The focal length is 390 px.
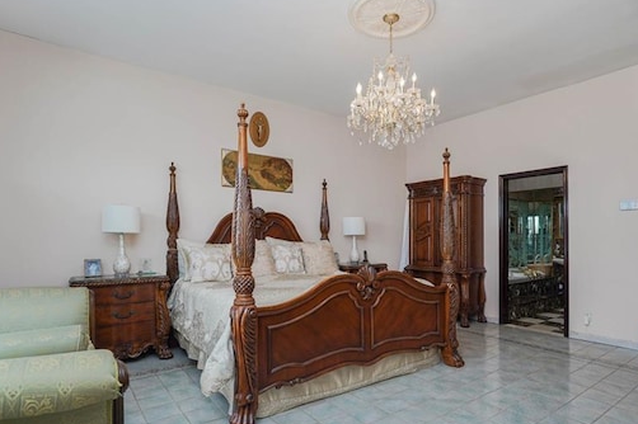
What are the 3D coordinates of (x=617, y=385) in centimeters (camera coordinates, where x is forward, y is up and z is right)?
(285, -137, 235)

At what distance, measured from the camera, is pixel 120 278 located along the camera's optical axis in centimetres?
361

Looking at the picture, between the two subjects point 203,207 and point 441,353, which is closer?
point 441,353

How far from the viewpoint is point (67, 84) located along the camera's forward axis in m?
3.84

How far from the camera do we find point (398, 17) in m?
3.02

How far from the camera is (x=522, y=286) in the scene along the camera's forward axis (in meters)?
5.62

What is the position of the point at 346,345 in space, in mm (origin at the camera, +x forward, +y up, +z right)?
(2869, -1013, 212)

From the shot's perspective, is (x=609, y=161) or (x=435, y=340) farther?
(x=609, y=161)

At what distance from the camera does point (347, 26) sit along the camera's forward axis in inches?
127

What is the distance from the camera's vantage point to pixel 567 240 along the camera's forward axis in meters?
4.39

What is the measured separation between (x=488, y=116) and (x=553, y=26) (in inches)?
87.3

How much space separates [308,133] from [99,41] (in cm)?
255

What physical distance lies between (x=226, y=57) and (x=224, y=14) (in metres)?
0.80

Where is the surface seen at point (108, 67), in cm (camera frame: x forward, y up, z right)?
(404, 143, -208)

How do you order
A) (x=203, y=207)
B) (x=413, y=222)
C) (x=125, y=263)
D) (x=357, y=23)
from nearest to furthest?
(x=357, y=23)
(x=125, y=263)
(x=203, y=207)
(x=413, y=222)

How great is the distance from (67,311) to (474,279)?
462 centimetres

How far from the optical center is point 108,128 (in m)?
4.01

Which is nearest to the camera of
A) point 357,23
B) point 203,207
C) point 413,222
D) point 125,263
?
point 357,23

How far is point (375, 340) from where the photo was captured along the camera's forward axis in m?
3.03

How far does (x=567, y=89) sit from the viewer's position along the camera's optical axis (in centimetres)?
442

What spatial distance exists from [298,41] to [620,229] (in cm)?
384

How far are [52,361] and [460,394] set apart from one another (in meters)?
2.56
